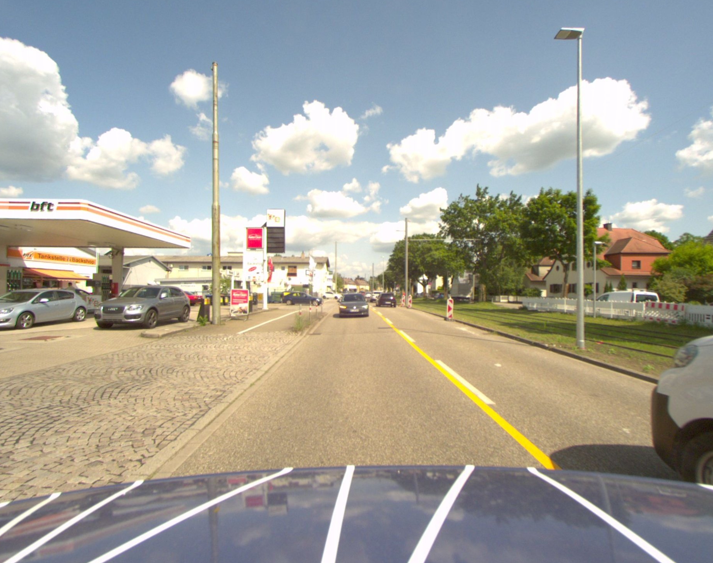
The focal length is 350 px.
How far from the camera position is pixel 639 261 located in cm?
4111

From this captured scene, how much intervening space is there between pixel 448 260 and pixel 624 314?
36.7m

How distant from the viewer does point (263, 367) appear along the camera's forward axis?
7913mm

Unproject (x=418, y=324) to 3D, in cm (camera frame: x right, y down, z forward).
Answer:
(319, 224, 1831)

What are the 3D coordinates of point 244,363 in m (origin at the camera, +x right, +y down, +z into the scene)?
(-2.66, 1.93, 8.25)

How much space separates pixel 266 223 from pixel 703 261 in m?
36.1

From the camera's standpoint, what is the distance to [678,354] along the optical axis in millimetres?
10565

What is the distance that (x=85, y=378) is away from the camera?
6485 millimetres

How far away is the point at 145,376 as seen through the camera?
6.68 meters

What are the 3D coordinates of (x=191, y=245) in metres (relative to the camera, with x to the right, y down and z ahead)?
(-10.84, -2.34, 22.97)

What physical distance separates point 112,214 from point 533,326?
68.0 feet

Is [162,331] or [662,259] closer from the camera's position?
[162,331]

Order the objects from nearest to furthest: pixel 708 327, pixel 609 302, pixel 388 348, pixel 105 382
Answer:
pixel 105 382 → pixel 388 348 → pixel 708 327 → pixel 609 302

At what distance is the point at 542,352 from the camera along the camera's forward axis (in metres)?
10.0

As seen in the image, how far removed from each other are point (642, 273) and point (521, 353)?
41.2 metres

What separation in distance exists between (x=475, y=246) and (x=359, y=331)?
3148 cm

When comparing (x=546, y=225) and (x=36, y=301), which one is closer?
(x=36, y=301)

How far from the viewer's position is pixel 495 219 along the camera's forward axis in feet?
128

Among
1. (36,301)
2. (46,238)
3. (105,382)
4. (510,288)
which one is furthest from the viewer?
(510,288)

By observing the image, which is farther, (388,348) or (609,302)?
(609,302)

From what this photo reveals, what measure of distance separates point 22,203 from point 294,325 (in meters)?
11.7

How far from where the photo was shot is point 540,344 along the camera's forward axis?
11.5m

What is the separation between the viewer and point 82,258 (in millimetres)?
29098
